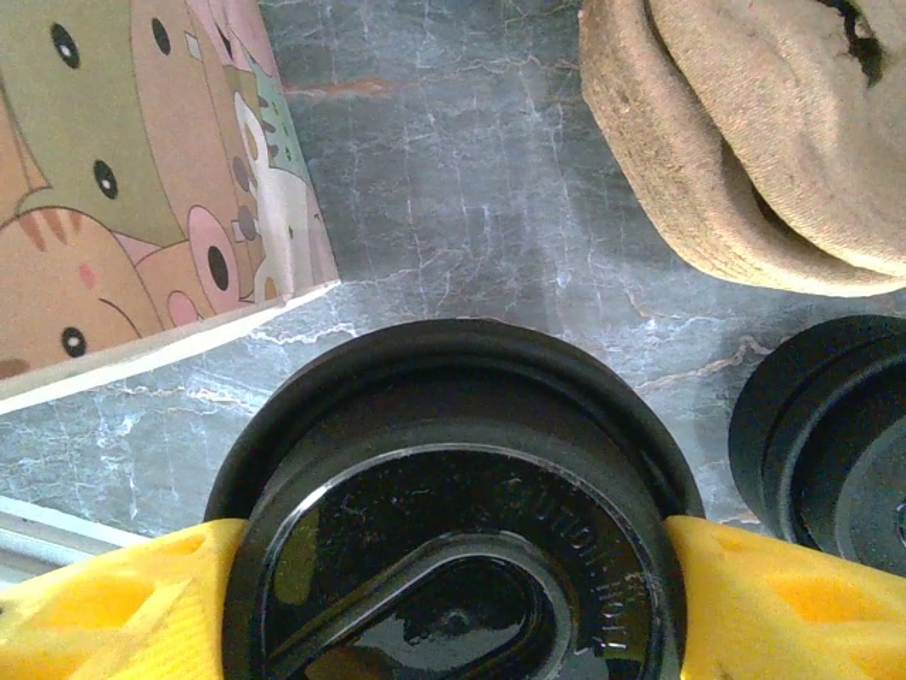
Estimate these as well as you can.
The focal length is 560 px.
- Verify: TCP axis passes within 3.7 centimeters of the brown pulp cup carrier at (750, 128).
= no
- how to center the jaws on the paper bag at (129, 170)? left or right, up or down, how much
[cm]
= left 5.1, then up 5.8
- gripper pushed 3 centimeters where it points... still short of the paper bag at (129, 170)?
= no
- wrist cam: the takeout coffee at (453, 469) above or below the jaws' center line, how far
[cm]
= up 2.1
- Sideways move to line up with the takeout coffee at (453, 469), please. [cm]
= left 0.1
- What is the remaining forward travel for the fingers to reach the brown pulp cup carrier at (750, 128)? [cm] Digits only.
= 3.8
